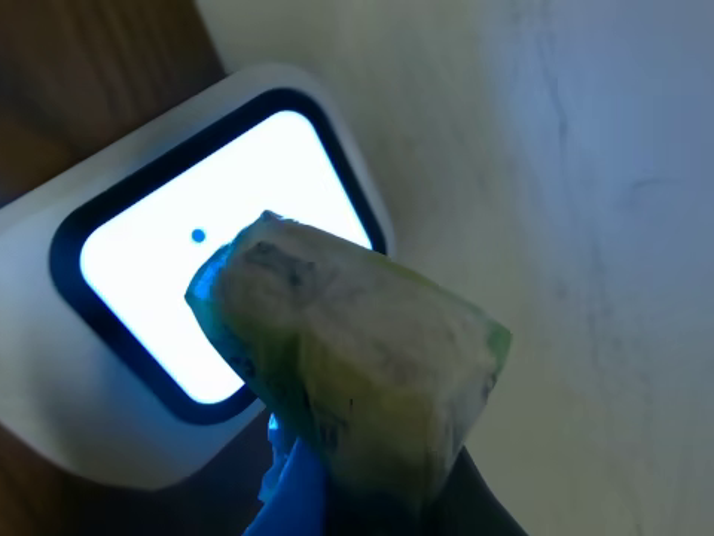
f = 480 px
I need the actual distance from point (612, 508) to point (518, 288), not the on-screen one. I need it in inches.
approx. 5.6 in

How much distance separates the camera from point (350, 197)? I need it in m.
approx. 0.154 m

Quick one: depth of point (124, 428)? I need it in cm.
approx. 13.3 cm

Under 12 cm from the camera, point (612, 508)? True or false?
false

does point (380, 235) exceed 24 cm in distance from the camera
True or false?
false

